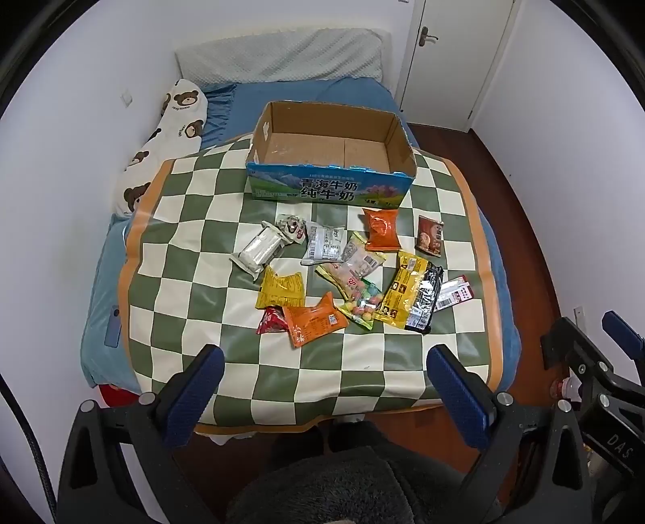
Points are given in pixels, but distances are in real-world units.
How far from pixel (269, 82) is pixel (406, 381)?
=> Straight-line distance, pixel (406, 381) to pixel (269, 82): 186.4 cm.
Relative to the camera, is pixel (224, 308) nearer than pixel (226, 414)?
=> No.
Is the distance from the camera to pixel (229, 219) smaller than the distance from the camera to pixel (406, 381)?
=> No.
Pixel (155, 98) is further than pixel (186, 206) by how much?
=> The camera's distance to pixel (155, 98) is greater than its distance to pixel (186, 206) by 46.9 cm.
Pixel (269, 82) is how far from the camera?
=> Pixel (269, 82) has a depth from the camera of 133.5 cm.
